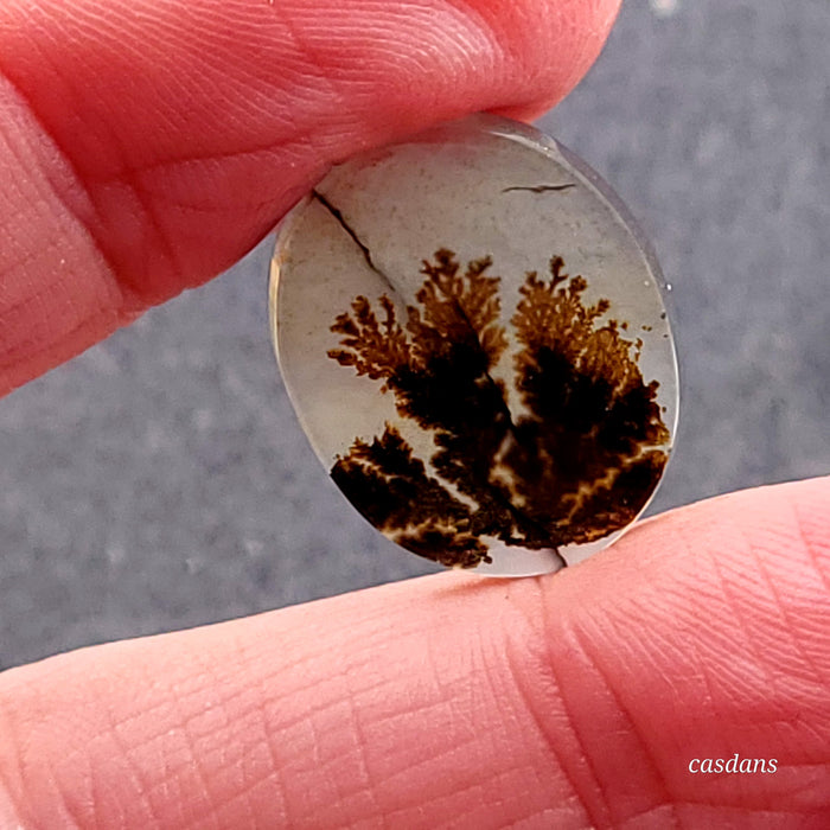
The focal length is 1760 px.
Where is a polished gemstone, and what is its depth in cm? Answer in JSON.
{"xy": [477, 346], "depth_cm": 8.2}
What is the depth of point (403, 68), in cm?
7.8
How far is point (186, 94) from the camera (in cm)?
7.8
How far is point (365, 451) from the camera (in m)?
0.08
